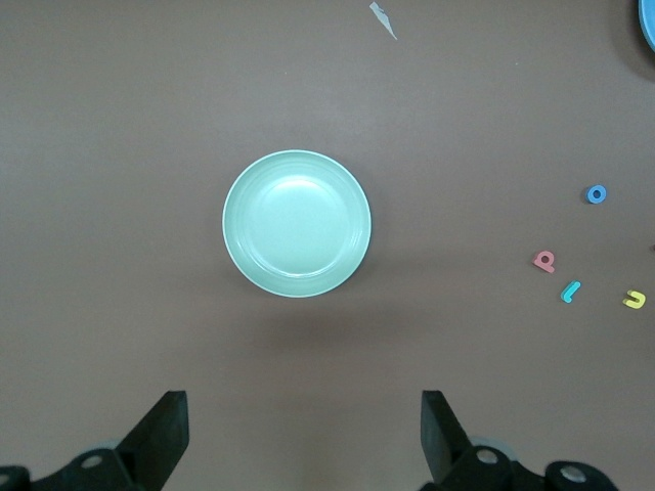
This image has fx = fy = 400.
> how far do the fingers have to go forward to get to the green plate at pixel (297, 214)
389 millimeters.
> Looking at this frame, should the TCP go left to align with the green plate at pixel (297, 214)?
Yes.
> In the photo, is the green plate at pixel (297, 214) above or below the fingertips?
Above.
